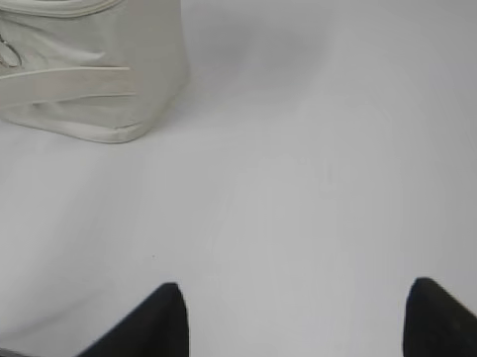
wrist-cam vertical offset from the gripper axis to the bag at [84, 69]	1 in up
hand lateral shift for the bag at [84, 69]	6 in left
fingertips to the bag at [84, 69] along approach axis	11 in
